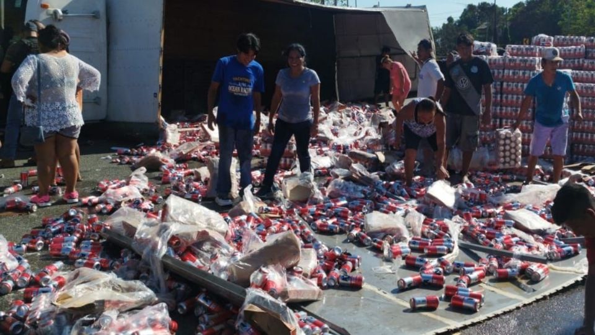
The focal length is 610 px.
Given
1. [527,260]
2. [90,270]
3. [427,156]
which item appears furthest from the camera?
[427,156]

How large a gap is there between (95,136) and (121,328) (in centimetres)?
886

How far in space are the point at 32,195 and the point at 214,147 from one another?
4.00 meters

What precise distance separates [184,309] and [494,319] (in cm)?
220

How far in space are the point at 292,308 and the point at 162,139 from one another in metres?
7.27

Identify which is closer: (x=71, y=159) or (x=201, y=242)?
(x=201, y=242)

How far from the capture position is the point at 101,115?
38.4ft

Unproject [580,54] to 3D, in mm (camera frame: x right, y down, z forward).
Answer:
(4999, -1987, 10844)

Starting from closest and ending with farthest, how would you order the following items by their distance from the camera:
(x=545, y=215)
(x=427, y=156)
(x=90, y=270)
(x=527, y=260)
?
(x=90, y=270) < (x=527, y=260) < (x=545, y=215) < (x=427, y=156)

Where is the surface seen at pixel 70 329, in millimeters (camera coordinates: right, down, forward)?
(-1419, 1016, 3846)

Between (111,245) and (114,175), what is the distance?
140 inches

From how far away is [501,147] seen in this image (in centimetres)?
940

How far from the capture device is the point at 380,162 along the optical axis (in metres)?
9.47

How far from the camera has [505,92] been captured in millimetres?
10391

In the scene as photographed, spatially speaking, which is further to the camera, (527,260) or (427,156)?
(427,156)

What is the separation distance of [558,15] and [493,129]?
66.3 meters

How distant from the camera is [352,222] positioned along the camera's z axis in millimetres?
6512

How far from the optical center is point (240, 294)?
13.5ft

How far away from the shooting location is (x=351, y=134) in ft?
40.4

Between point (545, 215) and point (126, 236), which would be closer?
point (126, 236)

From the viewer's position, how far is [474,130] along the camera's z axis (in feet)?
28.4

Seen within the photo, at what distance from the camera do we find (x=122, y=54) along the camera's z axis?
11445 mm

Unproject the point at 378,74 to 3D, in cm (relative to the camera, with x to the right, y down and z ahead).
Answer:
(234, -268, 1775)
